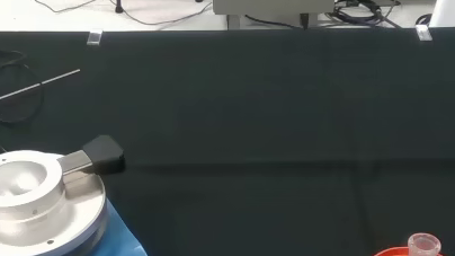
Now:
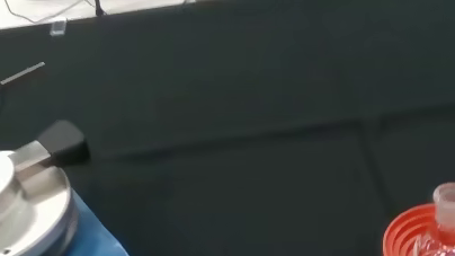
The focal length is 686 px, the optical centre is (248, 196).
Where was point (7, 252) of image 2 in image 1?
[50, 242]
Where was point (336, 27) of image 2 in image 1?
[345, 74]
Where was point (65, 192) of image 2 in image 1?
[101, 196]
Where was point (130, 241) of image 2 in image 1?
[145, 244]
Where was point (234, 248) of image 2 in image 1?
out of view
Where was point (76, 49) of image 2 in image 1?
[110, 61]
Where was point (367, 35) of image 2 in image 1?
[371, 85]
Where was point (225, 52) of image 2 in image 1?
[244, 83]
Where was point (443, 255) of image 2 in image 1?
out of view
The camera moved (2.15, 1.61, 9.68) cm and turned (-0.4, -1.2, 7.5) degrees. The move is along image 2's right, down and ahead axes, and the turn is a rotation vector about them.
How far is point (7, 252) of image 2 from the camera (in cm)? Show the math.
In image 1: (50, 242)
Lens distortion: small
With the camera's turn undone = (50, 242) rotated by (0.4, 1.2, -7.5) degrees = (73, 261)
Shift in x = 73 − 7 = 66 px
Pixels from centre = 73 − 248 = -175 px
Depth = (focal length × move right − pixels from centre × move ahead) ÷ shift = (686 × 2.15 − (-175) × 9.68) ÷ 66 = (1474.9 − (-1694)) ÷ 66 = 3168.9 ÷ 66 = 48.0 cm
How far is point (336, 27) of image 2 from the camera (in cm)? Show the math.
In image 1: (345, 74)
Lens distortion: small
With the camera's turn undone = (345, 74) rotated by (0.4, 1.2, -7.5) degrees = (343, 56)
Shift in y = 56 − 27 = 29 px
Pixels from centre = 56 − 196 = -140 px
Depth = (focal length × move down − pixels from centre × move ahead) ÷ shift = (686 × 1.61 − (-140) × 9.68) ÷ 29 = (1104.46 − (-1355.2)) ÷ 29 = 2459.66 ÷ 29 = 84.8 cm
